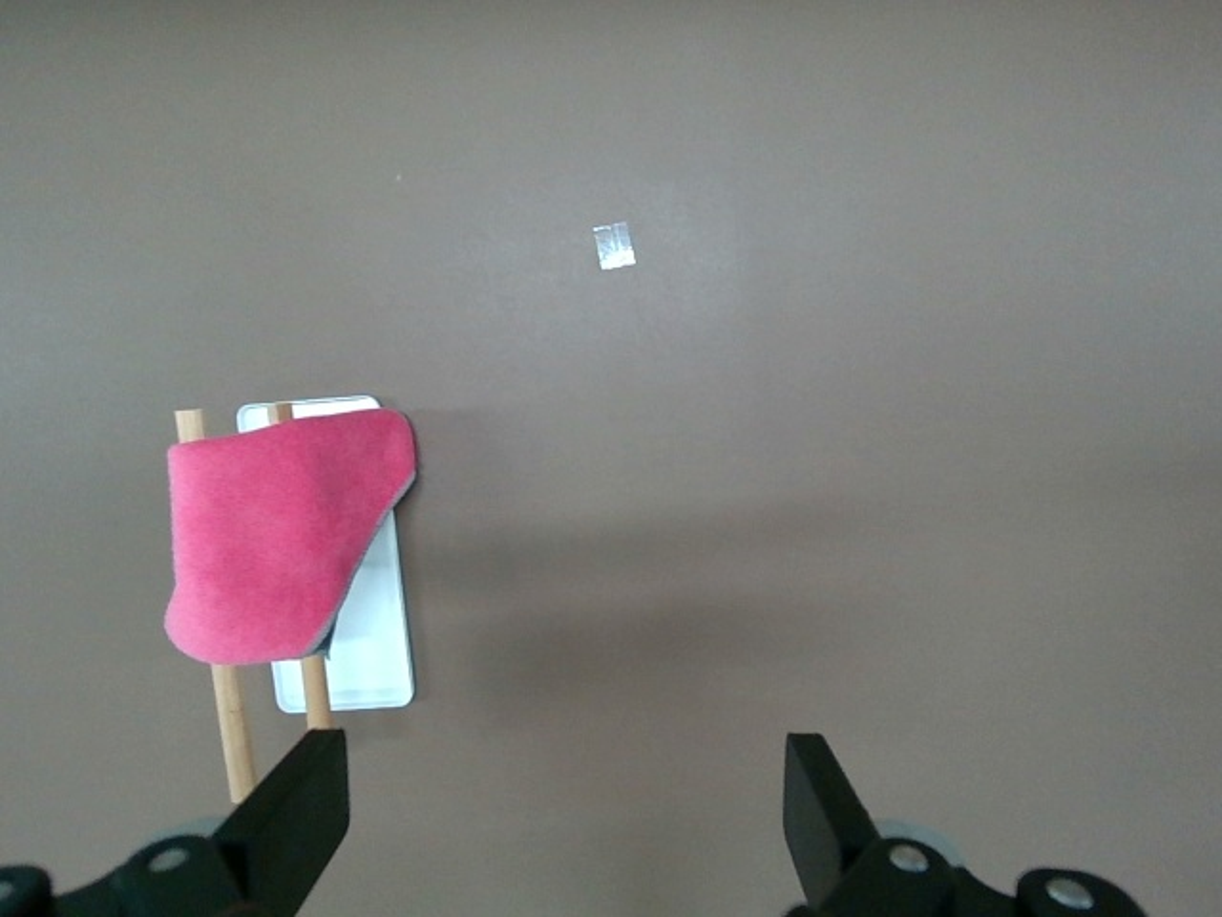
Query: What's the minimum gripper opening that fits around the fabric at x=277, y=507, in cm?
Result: About 12.1 centimetres
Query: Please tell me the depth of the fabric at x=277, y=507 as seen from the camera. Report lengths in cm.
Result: About 43.9 centimetres
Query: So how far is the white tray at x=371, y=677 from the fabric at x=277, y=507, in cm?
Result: About 18.7 centimetres
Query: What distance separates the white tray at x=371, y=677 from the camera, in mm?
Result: About 566 millimetres
